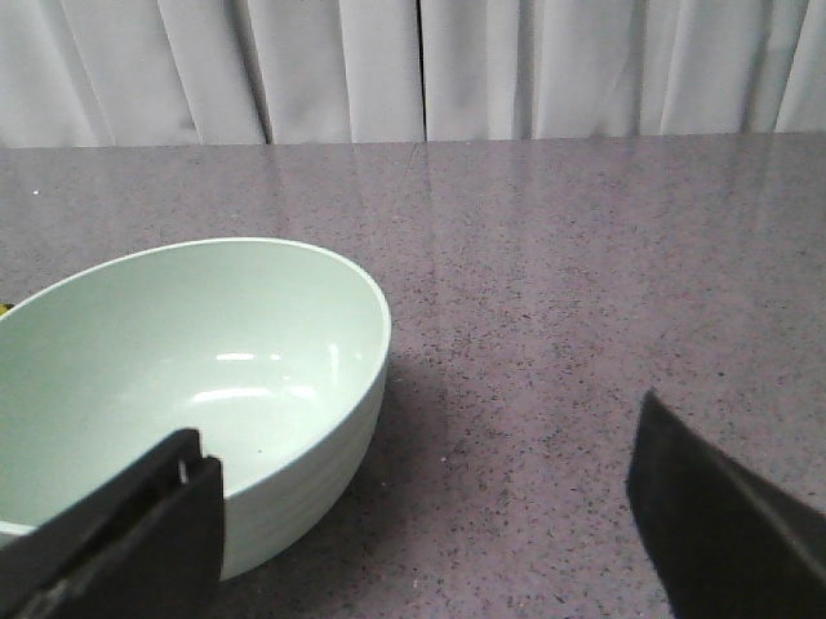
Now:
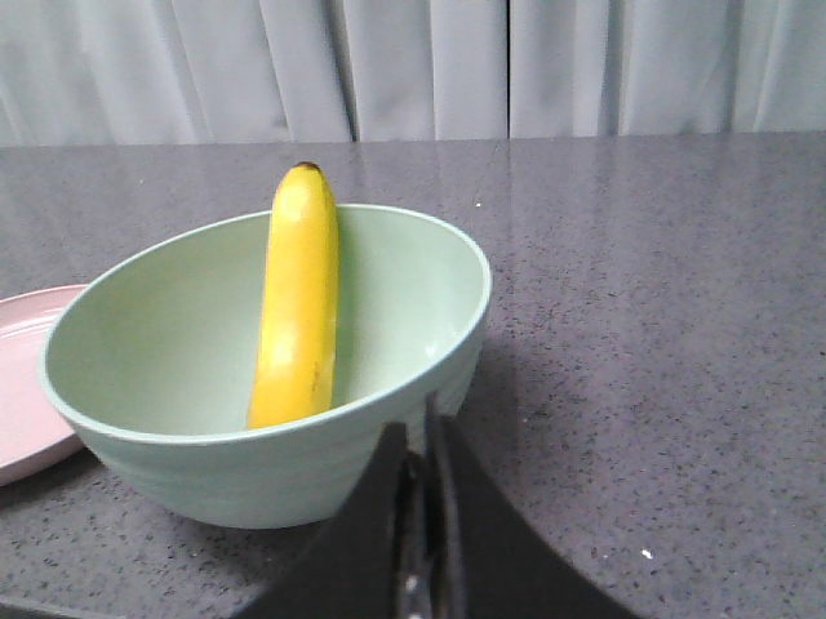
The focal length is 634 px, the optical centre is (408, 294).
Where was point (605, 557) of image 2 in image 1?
[521, 606]
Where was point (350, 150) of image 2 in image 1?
[263, 154]
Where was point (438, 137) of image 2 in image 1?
[354, 139]
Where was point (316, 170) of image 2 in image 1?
moved
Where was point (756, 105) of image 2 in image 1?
[661, 108]
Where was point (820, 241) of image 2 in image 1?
[719, 253]
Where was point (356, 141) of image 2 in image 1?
[270, 143]
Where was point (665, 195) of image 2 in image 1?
[576, 204]
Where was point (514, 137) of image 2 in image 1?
[431, 140]
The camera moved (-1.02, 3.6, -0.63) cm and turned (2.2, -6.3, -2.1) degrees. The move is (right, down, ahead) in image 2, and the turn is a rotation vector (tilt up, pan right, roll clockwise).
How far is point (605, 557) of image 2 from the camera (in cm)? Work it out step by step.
Same point in image 1: (521, 606)
Lens distortion: small
Corrected for the turn = (521, 606) rotated by (-2.2, 6.3, 2.1) degrees = (585, 651)
Shift in y = 651 - 557 = 94 px
Pixels from centre = 651 - 294 = 357 px
Depth = (focal length · move down - pixels from centre · move ahead) / shift = (634 · 3.6 - 357 · (-0.63)) / 94 = (2282.4 - (-224.91)) / 94 = 2507.31 / 94 = 26.7 cm
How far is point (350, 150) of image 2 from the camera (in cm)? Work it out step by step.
Same point in image 1: (263, 154)
Lens distortion: small
Corrected for the turn = (263, 154) rotated by (-2.2, 6.3, 2.1) degrees = (340, 178)
Shift in y = 178 - 150 = 28 px
Pixels from centre = 178 - 294 = -116 px
Depth = (focal length · move down - pixels from centre · move ahead) / shift = (634 · 3.6 - (-116) · (-0.63)) / 28 = (2282.4 - 73.08) / 28 = 2209.32 / 28 = 78.9 cm
